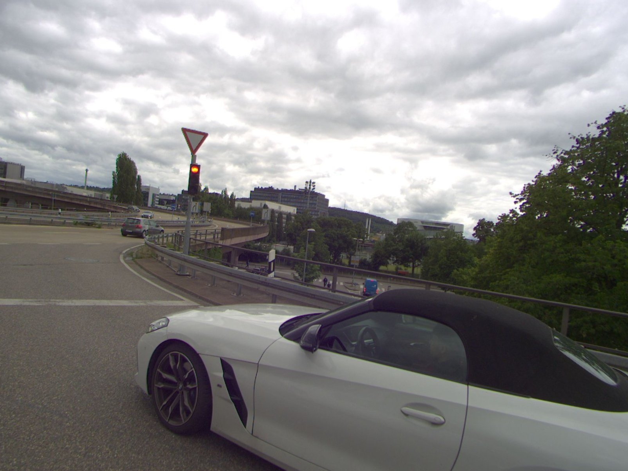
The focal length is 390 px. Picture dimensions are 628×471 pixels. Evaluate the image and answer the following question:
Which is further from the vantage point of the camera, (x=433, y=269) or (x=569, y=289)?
(x=433, y=269)

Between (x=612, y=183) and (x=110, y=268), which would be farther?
(x=612, y=183)

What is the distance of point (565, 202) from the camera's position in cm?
1453

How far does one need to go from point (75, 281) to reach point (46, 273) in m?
1.14

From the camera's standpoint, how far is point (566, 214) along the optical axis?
14108mm

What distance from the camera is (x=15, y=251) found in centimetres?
1274

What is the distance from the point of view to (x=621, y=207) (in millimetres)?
14871

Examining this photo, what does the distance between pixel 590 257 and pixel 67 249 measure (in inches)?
772

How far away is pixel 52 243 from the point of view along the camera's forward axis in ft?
57.1

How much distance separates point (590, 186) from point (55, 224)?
3483cm

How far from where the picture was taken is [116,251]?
1811 cm

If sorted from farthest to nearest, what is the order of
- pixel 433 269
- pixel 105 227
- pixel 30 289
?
pixel 433 269 → pixel 105 227 → pixel 30 289

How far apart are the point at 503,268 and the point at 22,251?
82.9ft

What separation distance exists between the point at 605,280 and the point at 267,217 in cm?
4802

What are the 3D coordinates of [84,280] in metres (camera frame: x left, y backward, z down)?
(5.48, -8.98, 1.04)

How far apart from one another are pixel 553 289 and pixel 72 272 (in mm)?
15355

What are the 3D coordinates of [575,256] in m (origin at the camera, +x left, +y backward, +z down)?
(-8.84, -13.56, 0.68)

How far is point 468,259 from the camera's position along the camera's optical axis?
2036 inches

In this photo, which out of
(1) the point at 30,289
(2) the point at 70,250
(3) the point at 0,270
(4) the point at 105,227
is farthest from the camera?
(4) the point at 105,227

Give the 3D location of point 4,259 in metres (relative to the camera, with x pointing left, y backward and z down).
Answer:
(8.71, -10.49, 0.64)

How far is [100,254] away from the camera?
15717 mm

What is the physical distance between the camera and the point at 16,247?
13.8 m

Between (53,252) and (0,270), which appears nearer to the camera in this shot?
(0,270)
